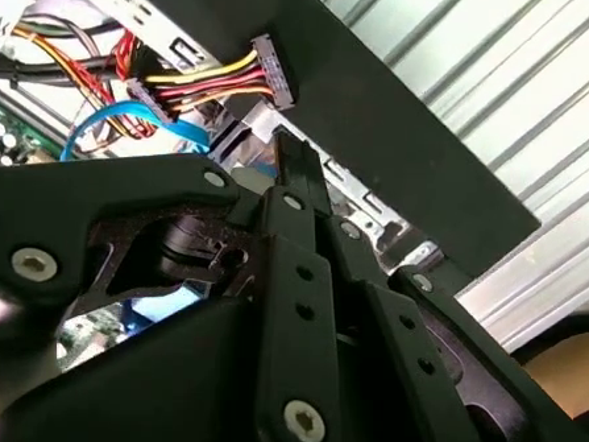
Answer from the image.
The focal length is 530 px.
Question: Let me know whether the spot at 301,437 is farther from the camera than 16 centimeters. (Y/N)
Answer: N.

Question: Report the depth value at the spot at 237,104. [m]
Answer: Approx. 0.184 meters.

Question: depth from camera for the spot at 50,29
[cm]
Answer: Approx. 29.5 centimeters.

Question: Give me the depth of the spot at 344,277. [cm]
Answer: Approx. 11.5 centimeters.

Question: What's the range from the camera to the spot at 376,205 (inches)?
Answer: Approx. 8.3 inches.

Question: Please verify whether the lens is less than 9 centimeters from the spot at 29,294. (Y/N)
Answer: Y.

